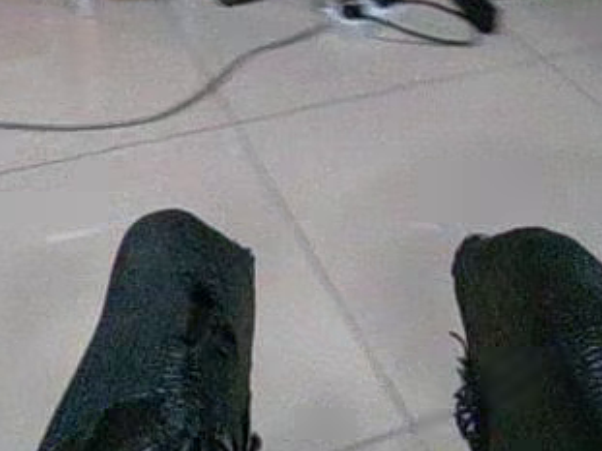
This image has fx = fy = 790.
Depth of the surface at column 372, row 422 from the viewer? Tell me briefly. Somewhere near 79.9 centimeters.
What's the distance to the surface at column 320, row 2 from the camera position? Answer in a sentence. The camera is 141.5 centimeters from the surface at column 320, row 2.
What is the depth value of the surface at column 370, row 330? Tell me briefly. 87.9 centimeters, roughly.
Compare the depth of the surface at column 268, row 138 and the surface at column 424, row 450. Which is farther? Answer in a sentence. The surface at column 268, row 138 is more distant.
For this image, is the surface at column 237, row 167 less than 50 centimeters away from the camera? no
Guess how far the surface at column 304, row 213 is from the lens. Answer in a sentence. It's roughly 100.8 centimeters from the lens.
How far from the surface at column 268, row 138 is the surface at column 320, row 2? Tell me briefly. Just about 41.6 centimeters.
